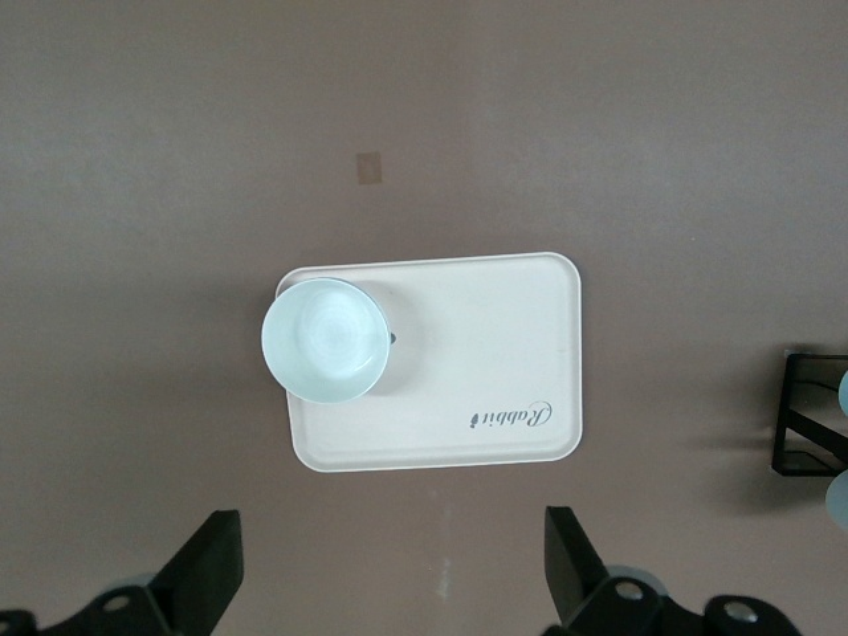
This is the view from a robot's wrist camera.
Does the light blue cup located at <325, 330> have a width larger than 60 mm? (yes/no) Answer: Yes.
Compute the depth of the light blue cup located at <325, 330> in camera coordinates. Answer: 516 mm.
What's the distance to the white tray from the camera position? Answer: 538 mm.
I want to know how far the white tray located at <478, 387> is from the light blue cup located at <325, 330>. Answer: 169 mm.
